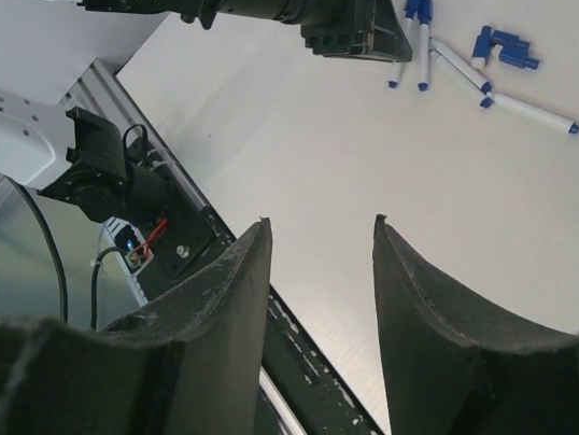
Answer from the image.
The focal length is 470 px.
I need to move sideways to line up with the white pen seen at (412, 1), and the move is 90 millimetres to the right.
In the pointing direction, the distance still to close between the jaws and the white pen seen at (412, 1) is 356 millimetres.
